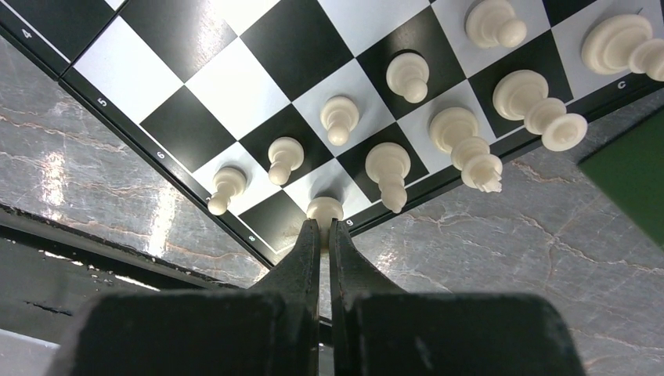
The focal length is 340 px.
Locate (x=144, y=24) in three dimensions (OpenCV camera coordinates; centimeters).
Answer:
(-7.0, -6.2, 12.5)

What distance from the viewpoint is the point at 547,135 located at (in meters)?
0.10

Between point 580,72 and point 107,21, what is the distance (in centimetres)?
18.0

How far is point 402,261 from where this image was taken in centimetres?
21.4

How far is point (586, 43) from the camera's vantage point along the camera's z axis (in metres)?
0.12

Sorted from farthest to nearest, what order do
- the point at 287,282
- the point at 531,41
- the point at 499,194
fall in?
the point at 499,194 > the point at 531,41 > the point at 287,282

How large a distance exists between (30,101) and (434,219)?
0.712 ft

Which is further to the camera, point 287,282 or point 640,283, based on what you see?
point 640,283

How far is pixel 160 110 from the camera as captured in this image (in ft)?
0.48

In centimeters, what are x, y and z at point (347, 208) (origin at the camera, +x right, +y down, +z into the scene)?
(0.8, 1.0, 17.1)

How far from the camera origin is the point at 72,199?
7.81 inches

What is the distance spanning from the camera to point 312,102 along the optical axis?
139mm

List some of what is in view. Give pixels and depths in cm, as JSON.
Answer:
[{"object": "chequered board", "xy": [236, 87], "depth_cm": 13.8}]

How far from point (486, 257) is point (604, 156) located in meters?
0.08

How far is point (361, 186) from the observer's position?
163 millimetres

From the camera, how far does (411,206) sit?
0.553 ft

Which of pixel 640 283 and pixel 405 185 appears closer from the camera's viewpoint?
pixel 405 185

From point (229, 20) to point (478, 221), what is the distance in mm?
162
